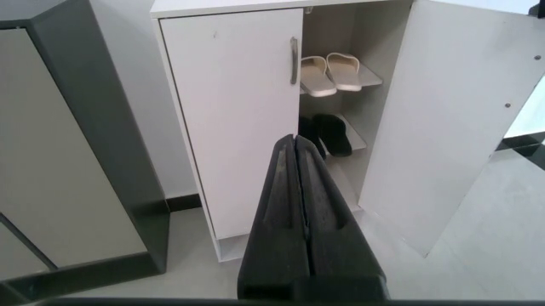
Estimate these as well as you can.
Query: Of the spot at pixel 268,100 and the spot at pixel 368,223, which one is farther from the camera?
Result: Of the spot at pixel 368,223 and the spot at pixel 268,100, the camera is farther from the spot at pixel 368,223.
Query: Compare the depth of the spot at pixel 24,223 and the spot at pixel 21,162. Which is farther?
Result: For the spot at pixel 24,223 versus the spot at pixel 21,162, the deeper object is the spot at pixel 24,223.
Query: Okay, the spot at pixel 504,232 versus the spot at pixel 255,158: which one's closer to the camera?
Result: The nearer to the camera, of the spot at pixel 504,232 and the spot at pixel 255,158, is the spot at pixel 255,158.
Query: Where along the depth axis is the spot at pixel 428,36, counting from the camera (cm)?
Result: The estimated depth of the spot at pixel 428,36 from the camera is 51.8 cm.
